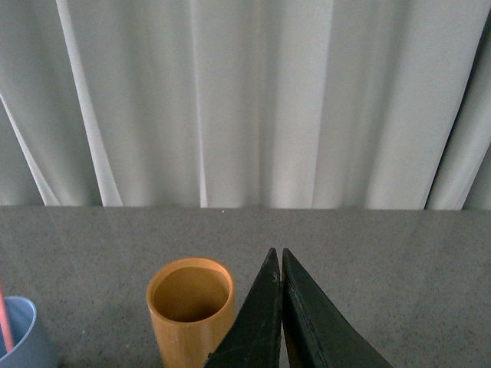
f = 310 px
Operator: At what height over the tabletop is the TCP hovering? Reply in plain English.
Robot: The drop is 0.285 m.
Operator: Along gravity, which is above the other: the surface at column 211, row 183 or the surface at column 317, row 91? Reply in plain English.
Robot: It's the surface at column 317, row 91.
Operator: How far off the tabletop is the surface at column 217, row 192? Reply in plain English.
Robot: Its height is 0.035 m.
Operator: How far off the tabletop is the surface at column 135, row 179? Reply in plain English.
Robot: Its height is 0.062 m.
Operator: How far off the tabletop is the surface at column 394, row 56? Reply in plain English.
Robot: It's 0.281 m up.
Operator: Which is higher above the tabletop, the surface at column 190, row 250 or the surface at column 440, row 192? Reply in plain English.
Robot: The surface at column 440, row 192 is higher.
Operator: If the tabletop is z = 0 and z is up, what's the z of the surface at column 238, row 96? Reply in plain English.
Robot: Its height is 0.220 m.
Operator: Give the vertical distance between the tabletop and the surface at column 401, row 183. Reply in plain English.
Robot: Its height is 0.060 m.
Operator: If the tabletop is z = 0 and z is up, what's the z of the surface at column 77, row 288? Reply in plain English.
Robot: It's 0.000 m up.
